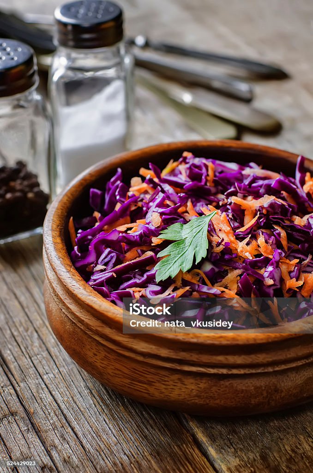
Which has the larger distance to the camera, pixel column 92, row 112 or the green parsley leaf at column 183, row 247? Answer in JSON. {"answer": "pixel column 92, row 112"}
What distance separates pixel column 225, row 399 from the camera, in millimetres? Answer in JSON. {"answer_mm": 424}
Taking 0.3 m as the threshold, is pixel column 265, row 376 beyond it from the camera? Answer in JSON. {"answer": true}
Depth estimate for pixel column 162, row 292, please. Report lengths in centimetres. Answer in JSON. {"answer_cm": 44.2}
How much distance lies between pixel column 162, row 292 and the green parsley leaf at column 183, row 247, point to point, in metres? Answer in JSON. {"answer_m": 0.027}
